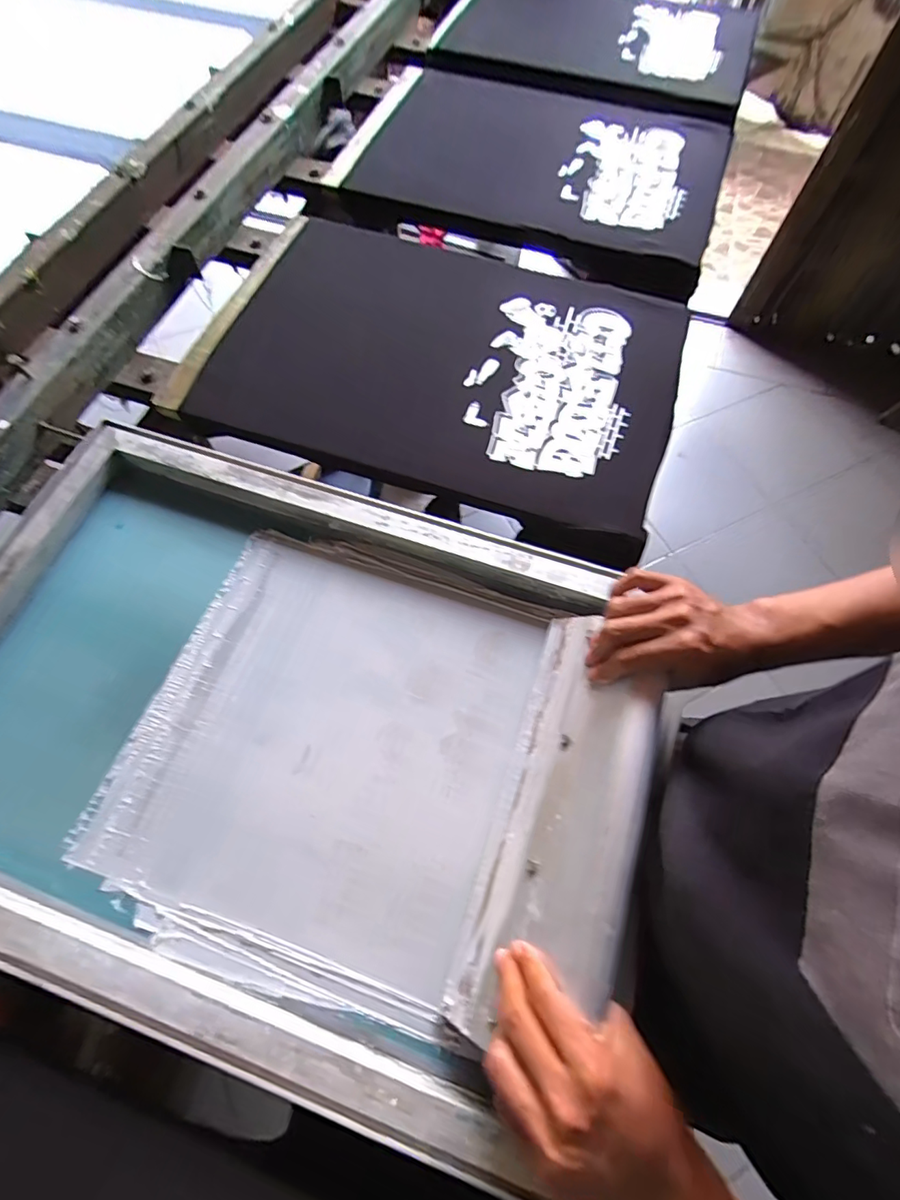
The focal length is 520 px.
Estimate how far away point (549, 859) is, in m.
0.392
